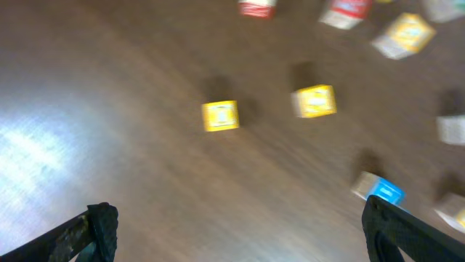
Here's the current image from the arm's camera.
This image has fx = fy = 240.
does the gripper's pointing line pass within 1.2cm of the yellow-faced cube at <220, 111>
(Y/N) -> N
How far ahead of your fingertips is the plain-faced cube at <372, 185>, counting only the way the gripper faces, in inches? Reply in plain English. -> Measured along the approach axis, the fingertips are short of the plain-faced cube at <372, 185> by 5.5in.
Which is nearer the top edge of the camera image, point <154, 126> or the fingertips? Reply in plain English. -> Point <154, 126> is nearer the top of the camera image than the fingertips.
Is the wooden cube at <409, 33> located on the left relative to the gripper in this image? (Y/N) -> N
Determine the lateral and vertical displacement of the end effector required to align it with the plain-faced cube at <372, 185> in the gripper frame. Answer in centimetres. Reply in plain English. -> In the gripper's frame, pointing the fingers straight at the plain-faced cube at <372, 185> calls for a shift of 15.7cm right and 9.7cm down.
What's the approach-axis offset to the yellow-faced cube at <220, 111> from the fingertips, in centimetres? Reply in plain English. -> Projected onto the approach axis, the distance from the fingertips to the yellow-faced cube at <220, 111> comes to 16.8cm.
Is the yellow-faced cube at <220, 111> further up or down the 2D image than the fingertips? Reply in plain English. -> The yellow-faced cube at <220, 111> is further up in the 2D image.
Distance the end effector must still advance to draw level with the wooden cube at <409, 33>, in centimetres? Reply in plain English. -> Ignoring sideways offset, the wooden cube at <409, 33> is ahead of the fingertips along the approach axis by 19.9cm.
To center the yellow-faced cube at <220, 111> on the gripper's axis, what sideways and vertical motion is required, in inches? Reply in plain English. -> To line the gripper up with the yellow-faced cube at <220, 111> in its own frame, it should move 0.5in left and 0.8in down.
